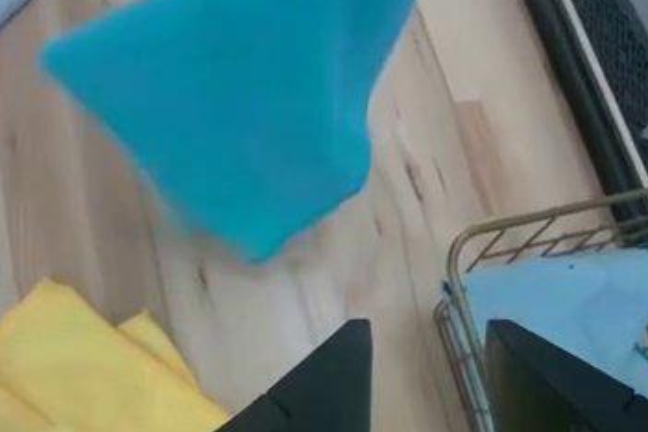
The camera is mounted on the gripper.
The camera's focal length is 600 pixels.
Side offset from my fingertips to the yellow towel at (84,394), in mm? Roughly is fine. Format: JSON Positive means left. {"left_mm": 167}
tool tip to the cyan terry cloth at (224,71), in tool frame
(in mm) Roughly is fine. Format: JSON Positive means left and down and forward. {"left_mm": 74, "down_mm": -33, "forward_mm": 166}
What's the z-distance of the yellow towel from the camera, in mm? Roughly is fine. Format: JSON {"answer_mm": 322}
